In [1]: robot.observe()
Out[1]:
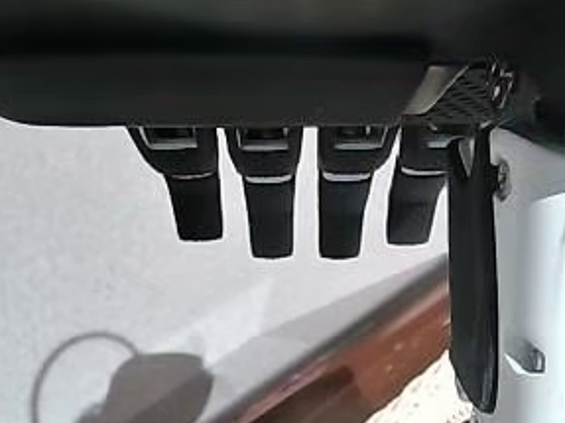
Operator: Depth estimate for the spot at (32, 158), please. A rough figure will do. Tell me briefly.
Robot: Roughly 64 cm.
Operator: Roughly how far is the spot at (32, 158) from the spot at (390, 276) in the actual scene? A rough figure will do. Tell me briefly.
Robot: Roughly 39 cm in a straight line.
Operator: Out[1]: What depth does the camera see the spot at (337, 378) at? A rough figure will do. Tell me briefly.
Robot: That's 29 cm.
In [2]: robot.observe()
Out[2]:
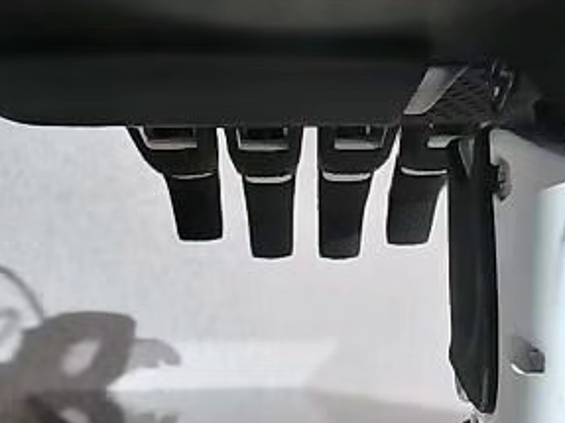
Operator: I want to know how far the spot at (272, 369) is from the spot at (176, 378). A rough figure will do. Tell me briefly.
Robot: Straight line: 9 cm.
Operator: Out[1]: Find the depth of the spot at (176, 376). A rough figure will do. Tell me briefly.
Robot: The spot at (176, 376) sits about 60 cm away.
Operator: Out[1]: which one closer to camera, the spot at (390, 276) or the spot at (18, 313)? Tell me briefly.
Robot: The spot at (18, 313) is closer to the camera.
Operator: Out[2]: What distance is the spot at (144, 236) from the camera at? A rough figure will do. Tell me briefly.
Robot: I'd say 60 cm.
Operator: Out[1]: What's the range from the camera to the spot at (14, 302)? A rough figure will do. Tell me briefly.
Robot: The camera is 59 cm from the spot at (14, 302).
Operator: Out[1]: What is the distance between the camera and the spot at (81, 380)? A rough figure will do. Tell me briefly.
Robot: It's 58 cm away.
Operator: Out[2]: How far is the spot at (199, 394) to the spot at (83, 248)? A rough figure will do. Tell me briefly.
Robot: About 17 cm apart.
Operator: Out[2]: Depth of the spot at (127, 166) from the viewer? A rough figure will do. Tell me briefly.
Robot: The camera is 61 cm from the spot at (127, 166).
